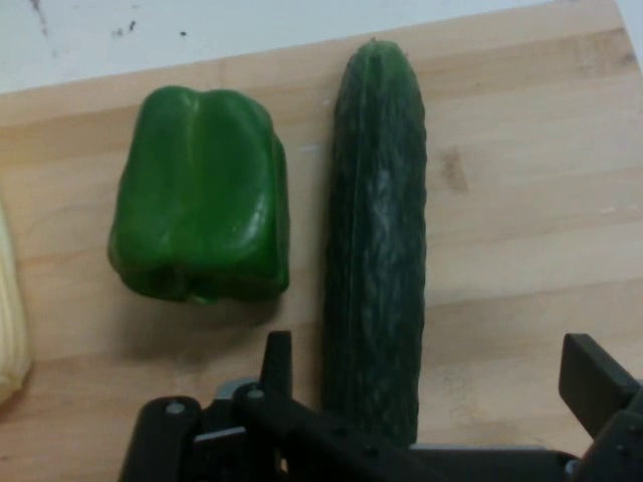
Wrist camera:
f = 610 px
Find the distance between the cucumber at 377,241 and the camera.
[1] 9.0 inches
[2] 5.6 inches

[1]

what depth is the pepper at 200,196 at
[1] 8.2 inches
[2] 14.7 inches

[1]

Depth reading at the spot at 374,34?
[1] 11.6 inches
[2] 31.6 inches
[3] 19.1 inches

[1]

what depth is the spot at 104,32 at
[1] 7.5 inches
[2] 12.5 inches
[3] 4.5 inches
[4] 20.9 inches

[2]

Compute the depth of the spot at 55,327 in camera coordinates.
[1] 1.1 inches
[2] 10.3 inches
[3] 4.9 inches
[4] 2.3 inches

[2]

Is the spot at 135,28 less than 7 inches from the camera?
[1] Yes
[2] No

[2]

What's the distance from my viewpoint to the spot at 106,207?
[1] 10.9 inches
[2] 17.8 inches
[3] 29.1 inches
[4] 6.7 inches

[1]

Measure how far the cucumber at 377,241 and the pepper at 200,196 are from each other.
[1] 12.2 inches
[2] 5.7 inches
[3] 2.7 inches

[3]

